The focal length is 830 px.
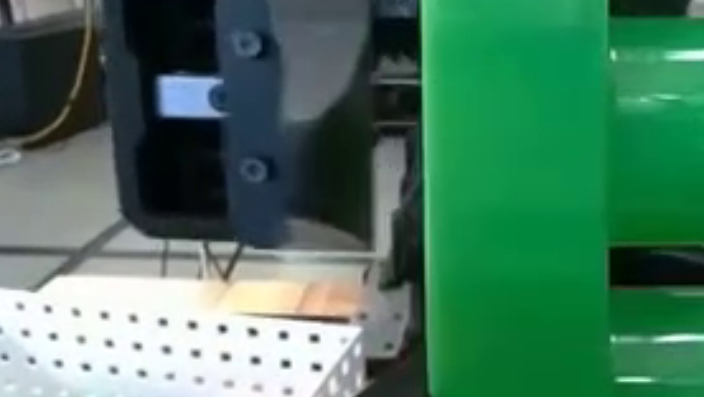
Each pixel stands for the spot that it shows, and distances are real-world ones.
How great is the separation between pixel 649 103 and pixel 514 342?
2.9cm

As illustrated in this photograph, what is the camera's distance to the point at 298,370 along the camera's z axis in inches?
20.53

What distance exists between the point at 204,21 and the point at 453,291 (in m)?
0.12

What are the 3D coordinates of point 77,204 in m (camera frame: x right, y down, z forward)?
(-1.126, 0.032, 3.783)

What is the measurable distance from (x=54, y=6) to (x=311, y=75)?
5.43 m

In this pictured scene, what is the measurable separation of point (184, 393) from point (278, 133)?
427 millimetres

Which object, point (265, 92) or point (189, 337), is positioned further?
point (189, 337)

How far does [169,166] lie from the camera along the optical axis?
0.622ft

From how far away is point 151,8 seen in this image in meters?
0.18

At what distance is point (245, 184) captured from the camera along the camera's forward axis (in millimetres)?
167

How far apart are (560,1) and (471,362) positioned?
3.7cm

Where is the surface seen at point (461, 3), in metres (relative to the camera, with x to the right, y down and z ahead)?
(0.011, -0.019, 0.080)

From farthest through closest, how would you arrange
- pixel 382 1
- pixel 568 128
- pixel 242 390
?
pixel 242 390 > pixel 382 1 > pixel 568 128

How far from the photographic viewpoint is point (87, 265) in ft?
10.30

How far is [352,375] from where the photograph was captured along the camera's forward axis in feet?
1.61

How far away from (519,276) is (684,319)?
21 millimetres

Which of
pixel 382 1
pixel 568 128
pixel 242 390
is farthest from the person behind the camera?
pixel 242 390

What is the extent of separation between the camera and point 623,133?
8.3 cm

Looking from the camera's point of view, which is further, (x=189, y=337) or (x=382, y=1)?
(x=189, y=337)

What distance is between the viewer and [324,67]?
0.16 meters

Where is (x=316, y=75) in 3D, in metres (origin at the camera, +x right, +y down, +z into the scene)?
(-0.006, -0.023, 0.157)

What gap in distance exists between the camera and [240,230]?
171 millimetres
